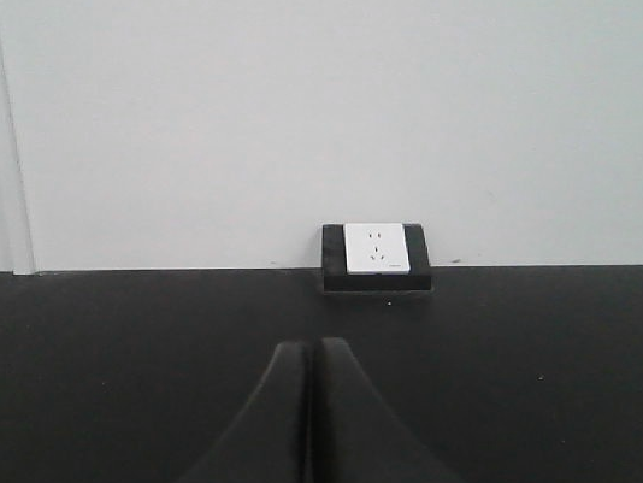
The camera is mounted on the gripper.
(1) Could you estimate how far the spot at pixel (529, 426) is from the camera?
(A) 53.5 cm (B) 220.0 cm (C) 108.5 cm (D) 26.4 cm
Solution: (A) 53.5 cm
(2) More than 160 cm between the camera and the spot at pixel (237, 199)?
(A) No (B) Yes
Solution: (A) No
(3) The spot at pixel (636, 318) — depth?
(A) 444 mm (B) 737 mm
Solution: (B) 737 mm
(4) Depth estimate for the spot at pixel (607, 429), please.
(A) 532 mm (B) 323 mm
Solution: (A) 532 mm
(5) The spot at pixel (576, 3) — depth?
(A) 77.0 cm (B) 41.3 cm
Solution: (A) 77.0 cm
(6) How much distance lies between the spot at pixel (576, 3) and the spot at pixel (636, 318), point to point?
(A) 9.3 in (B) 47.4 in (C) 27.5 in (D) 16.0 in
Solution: (D) 16.0 in
